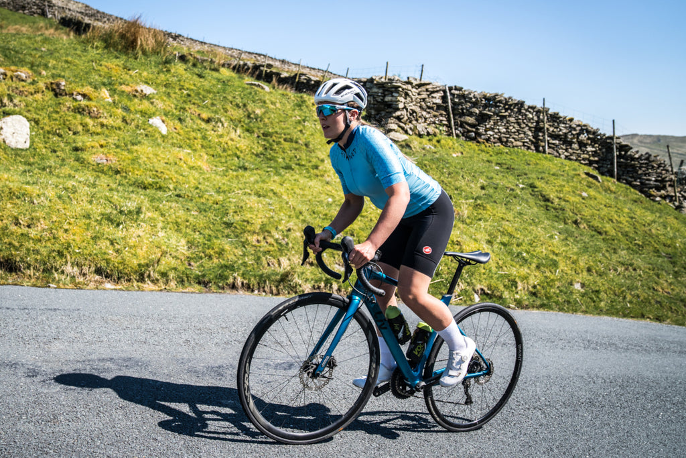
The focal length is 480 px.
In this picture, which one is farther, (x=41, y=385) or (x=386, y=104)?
(x=386, y=104)

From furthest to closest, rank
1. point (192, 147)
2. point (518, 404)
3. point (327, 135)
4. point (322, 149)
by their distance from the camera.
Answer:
point (322, 149) > point (192, 147) > point (518, 404) > point (327, 135)

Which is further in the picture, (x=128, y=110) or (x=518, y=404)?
(x=128, y=110)

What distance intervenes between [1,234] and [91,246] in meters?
1.04

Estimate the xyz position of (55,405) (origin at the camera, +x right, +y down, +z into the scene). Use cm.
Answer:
(-178, 109, 298)

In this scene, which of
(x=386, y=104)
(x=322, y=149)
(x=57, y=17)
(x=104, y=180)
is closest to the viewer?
(x=104, y=180)

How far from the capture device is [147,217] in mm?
7520

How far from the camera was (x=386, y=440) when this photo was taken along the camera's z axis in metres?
3.12

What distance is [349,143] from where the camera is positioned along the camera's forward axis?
3027 mm

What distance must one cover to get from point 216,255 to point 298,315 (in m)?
4.45

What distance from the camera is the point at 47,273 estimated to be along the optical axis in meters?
5.83

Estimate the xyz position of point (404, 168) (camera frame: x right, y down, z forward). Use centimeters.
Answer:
(40, -39, 310)

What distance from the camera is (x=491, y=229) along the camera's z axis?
11.3 meters

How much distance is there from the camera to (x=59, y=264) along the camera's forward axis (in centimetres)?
594

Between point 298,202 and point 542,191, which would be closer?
point 298,202

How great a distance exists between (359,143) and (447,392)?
6.87 feet

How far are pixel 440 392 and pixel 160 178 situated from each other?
746cm

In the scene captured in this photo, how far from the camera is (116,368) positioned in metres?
3.65

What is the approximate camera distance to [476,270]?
881 centimetres

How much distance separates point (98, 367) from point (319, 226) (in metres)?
5.58

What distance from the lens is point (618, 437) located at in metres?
3.46

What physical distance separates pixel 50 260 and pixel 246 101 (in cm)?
1046

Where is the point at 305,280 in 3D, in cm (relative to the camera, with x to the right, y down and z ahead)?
(-55, 76, 707)
